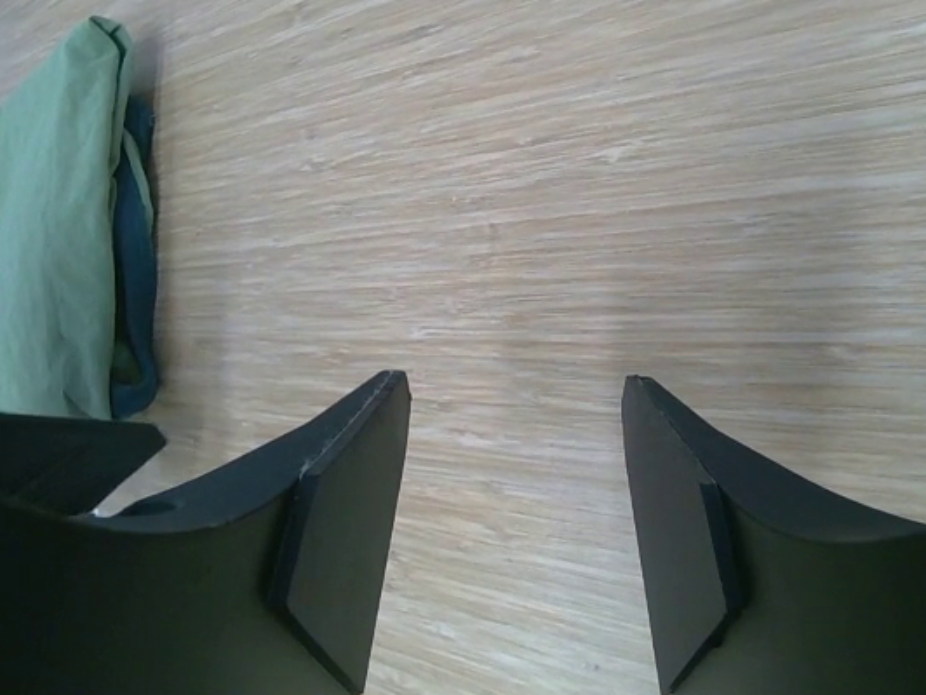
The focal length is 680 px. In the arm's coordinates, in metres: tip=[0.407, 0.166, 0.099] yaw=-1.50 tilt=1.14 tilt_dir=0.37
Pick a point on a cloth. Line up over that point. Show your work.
Cloth: at (42, 157)
Spot straight below the gripper: (658, 408)
Offset right in the image ≈ -0.346 m
Offset up in the image ≈ 0.147 m
Image right, in the arm's axes = (cos(yaw), sin(yaw)) = (cos(-1.50), sin(-1.50)) = (0.071, -0.997)
Image up, in the arm's axes = (-sin(yaw), cos(yaw)) = (0.997, 0.071)
Move = offset right × image right + offset up × image up = -0.346 × (0.071, -0.997) + 0.147 × (0.997, 0.071) = (0.122, 0.355) m
Goal = tip + move = (0.407, 0.166) + (0.122, 0.355) = (0.529, 0.521) m
Distance to move = √(0.122² + 0.355²) = 0.375 m
Lined up before moving (within 0.02 m)? 0.375 ≥ 0.02, so no
